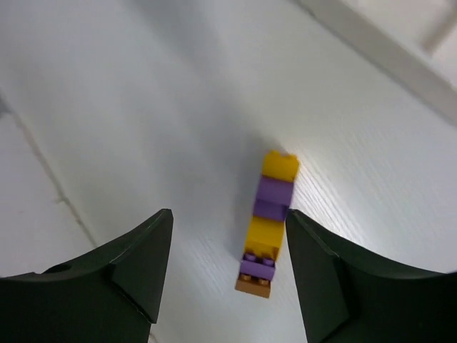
If y increases upward from the bottom of the image, is the y of the purple brick located at column 273, row 191 minus the y of the purple lego located at column 255, row 269 negative or positive?
[A] positive
[B] negative
A
When handing tools across in bottom-to-top image order, which of the purple lego located at column 255, row 269 or the purple brick located at column 273, row 191 passes over last?
[A] the purple brick
[B] the purple lego
A
If the yellow lego located at column 281, row 167 were moved across to the opposite side of the gripper, which way would it go in the image, left or right?
[A] right
[B] left
B
